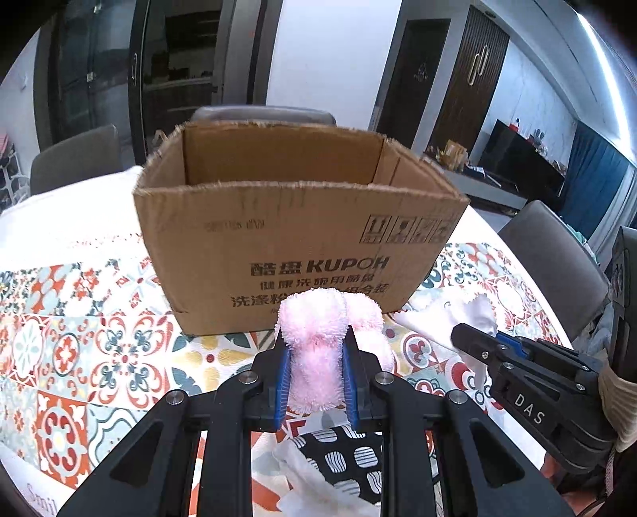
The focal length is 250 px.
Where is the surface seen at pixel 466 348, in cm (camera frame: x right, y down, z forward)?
(10.4, 5.4, 14.1)

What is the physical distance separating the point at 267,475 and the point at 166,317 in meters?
0.176

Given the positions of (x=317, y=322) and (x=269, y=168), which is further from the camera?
(x=269, y=168)

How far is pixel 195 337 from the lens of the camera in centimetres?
20.7

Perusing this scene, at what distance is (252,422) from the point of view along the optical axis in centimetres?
6.2

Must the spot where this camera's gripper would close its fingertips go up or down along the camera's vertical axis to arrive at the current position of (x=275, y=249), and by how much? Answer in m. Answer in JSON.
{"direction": "up", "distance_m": 0.047}

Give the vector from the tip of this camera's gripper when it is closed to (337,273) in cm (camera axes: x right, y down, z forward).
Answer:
(1.6, -3.3, 4.9)

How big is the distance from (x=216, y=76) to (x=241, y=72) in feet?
0.644

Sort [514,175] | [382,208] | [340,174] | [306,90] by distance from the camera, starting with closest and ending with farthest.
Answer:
[382,208] → [340,174] → [306,90] → [514,175]

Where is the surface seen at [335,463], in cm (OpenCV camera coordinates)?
(1.3, 12.8, 12.4)

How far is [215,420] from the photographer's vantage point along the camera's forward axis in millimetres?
54

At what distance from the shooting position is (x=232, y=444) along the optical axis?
1.84 inches

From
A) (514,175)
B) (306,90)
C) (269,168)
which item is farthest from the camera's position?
(514,175)

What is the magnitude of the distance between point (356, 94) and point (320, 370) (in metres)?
1.393

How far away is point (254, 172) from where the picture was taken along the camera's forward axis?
245 millimetres

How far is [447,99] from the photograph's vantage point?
1.728m

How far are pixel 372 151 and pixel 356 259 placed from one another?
0.163m

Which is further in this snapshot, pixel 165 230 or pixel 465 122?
pixel 465 122

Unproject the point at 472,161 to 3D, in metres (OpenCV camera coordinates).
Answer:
(1.882, -1.318, 2.289)

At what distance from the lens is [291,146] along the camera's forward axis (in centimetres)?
23.6

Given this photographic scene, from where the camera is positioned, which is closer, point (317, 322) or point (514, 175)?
point (317, 322)

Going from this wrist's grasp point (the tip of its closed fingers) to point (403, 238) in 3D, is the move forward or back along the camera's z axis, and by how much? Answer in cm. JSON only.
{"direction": "forward", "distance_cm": 3.8}

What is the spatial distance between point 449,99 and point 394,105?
1034 mm

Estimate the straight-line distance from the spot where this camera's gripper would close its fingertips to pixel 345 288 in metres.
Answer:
0.075

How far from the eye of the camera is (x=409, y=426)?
52 millimetres

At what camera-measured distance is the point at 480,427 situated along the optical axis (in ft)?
0.158

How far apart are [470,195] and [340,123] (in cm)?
191.9
